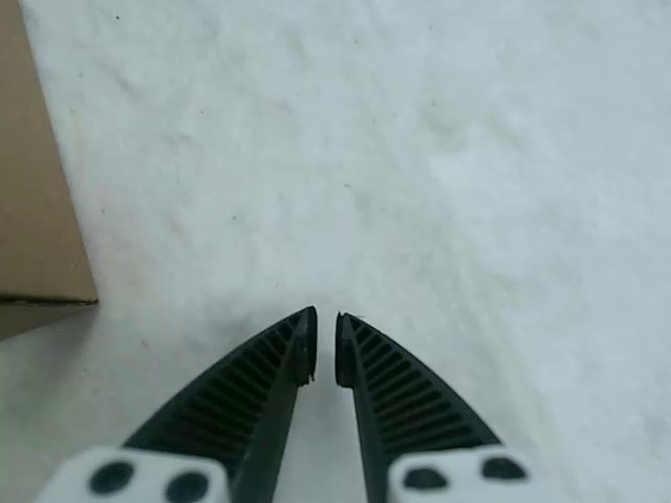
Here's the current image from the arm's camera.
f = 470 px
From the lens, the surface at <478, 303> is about 18 centimetres away.
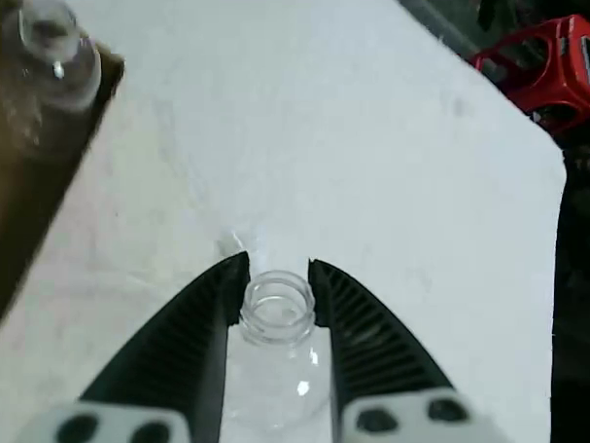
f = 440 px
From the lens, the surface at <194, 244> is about 31 centimetres away.
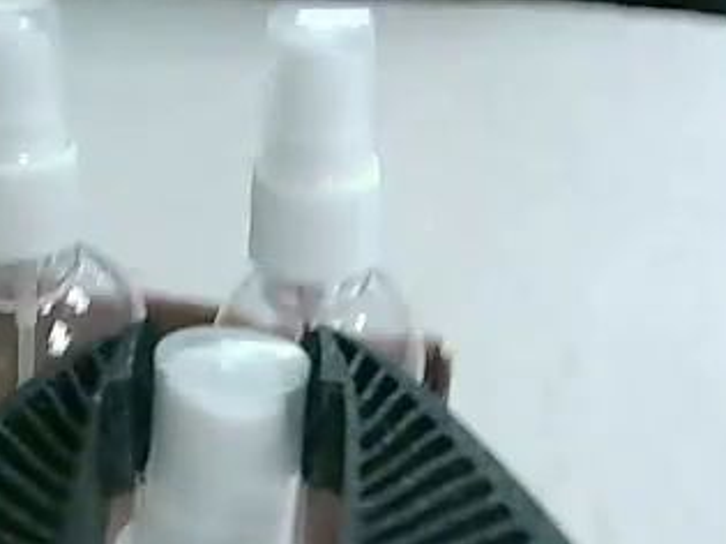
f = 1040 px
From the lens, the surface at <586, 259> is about 34 centimetres away.
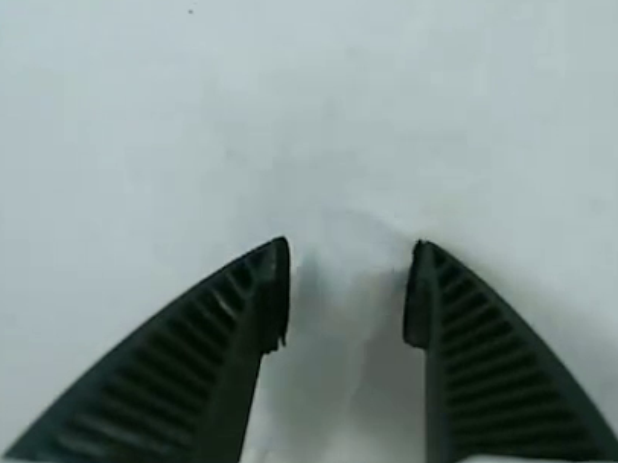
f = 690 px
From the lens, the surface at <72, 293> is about 16 centimetres away.
